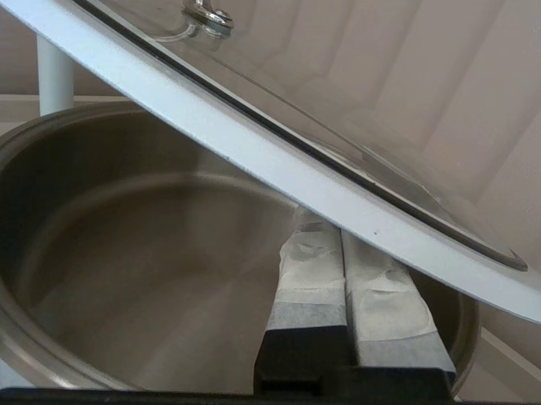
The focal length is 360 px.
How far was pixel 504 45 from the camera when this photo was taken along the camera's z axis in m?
0.318

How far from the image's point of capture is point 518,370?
32.9cm

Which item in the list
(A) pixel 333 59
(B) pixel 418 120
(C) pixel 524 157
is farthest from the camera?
(A) pixel 333 59

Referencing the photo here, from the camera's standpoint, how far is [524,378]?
1.070 feet

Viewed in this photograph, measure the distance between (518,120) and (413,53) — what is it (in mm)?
129

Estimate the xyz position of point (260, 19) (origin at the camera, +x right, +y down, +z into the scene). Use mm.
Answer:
(-13, -254, 507)

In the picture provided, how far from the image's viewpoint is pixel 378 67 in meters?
0.405

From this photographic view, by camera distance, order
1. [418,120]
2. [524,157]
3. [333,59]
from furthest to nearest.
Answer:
[333,59], [418,120], [524,157]

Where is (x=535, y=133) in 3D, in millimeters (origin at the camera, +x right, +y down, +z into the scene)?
(245, -65, 309)

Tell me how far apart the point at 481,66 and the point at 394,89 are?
91 mm

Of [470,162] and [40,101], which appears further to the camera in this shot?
[40,101]

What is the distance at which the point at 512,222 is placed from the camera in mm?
329

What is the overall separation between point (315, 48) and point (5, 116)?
15.22 inches

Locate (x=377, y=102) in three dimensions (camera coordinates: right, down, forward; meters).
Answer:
(0.124, -0.117, 0.411)

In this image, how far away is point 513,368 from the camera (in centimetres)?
33.1

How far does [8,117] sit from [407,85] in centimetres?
47.4

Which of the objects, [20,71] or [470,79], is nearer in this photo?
[470,79]

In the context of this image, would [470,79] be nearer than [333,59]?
Yes

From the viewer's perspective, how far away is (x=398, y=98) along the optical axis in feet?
1.292

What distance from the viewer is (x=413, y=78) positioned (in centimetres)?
38.0

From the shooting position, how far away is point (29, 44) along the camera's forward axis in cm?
48.8

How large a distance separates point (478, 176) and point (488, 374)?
0.200 m

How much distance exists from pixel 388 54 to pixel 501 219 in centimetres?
21.6
